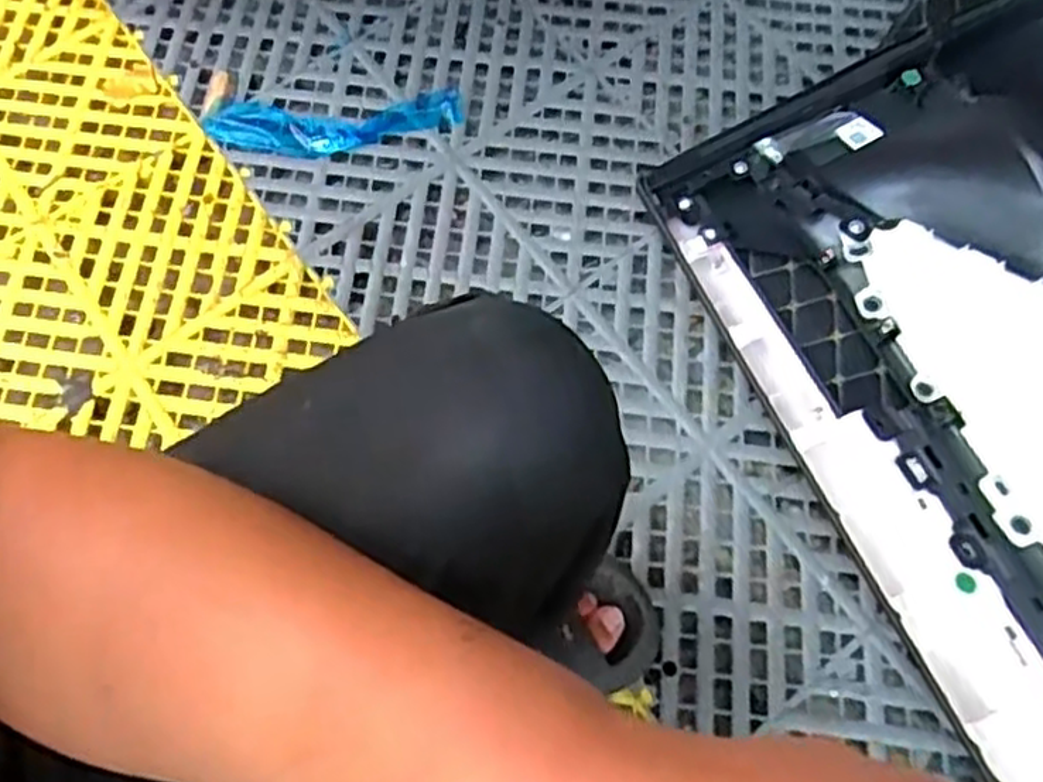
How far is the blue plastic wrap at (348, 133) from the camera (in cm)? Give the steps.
Opposite edges: (207, 133), (463, 119)
Real span ~ 28.4 cm
Span in the image = sqrt((463 - 207)**2 + (133 - 119)**2) = 256 px
Focal length ~ 890 px
Distance = focal length * real span / span in the image = 890 * 28.4 / 256 = 98.7 cm
